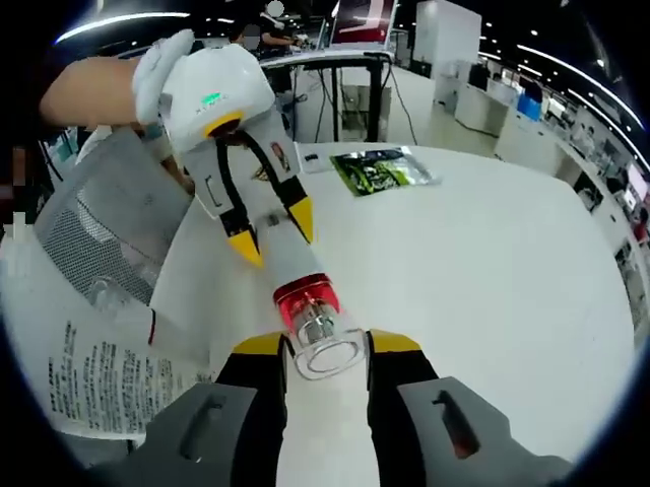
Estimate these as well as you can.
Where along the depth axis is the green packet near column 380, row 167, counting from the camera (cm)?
32.7cm
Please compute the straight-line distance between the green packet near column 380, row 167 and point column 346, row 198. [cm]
9.7cm
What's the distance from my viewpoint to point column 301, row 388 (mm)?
142mm
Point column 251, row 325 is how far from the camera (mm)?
176mm
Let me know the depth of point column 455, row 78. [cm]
238.7cm
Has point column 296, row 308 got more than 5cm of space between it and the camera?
yes
